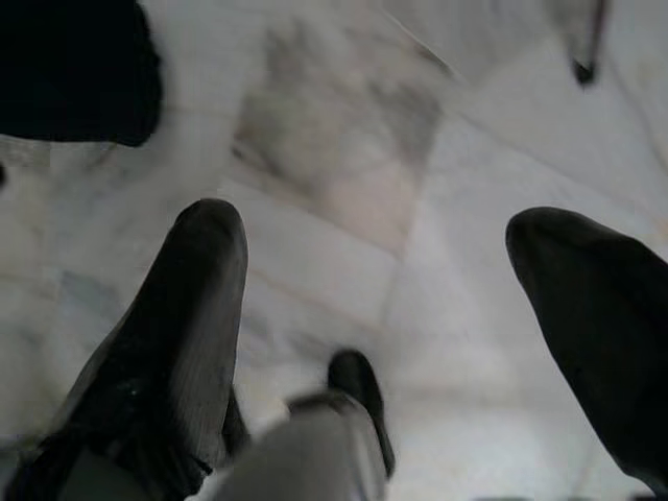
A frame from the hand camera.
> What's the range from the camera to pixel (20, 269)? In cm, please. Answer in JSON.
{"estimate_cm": 75.8}
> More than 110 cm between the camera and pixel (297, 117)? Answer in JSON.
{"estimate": false}
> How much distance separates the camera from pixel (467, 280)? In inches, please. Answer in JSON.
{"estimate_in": 22.9}
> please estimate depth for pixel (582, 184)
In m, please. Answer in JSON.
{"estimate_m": 0.564}
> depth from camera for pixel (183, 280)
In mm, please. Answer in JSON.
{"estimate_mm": 68}
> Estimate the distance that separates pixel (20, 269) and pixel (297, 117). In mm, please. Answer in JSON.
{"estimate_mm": 580}
